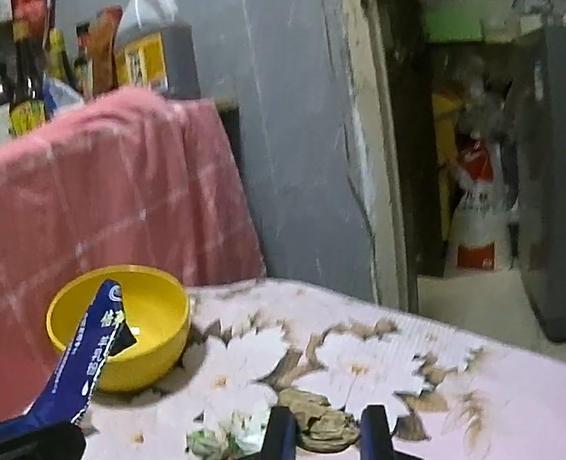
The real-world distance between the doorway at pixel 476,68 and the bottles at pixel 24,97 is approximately 154.1 cm.
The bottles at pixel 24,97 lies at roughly 70.4 cm from the camera.
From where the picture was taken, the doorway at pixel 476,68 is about 156.8 cm away.
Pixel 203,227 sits 64.3 cm from the camera.
